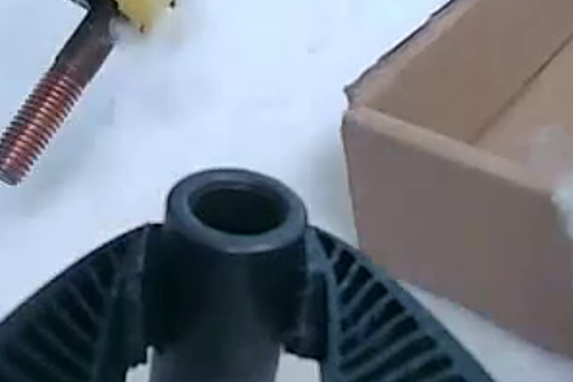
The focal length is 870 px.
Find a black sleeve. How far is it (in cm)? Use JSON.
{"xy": [220, 359], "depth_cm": 11.9}
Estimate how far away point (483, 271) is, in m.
0.167
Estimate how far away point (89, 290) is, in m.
0.111
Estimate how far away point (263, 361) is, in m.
0.122
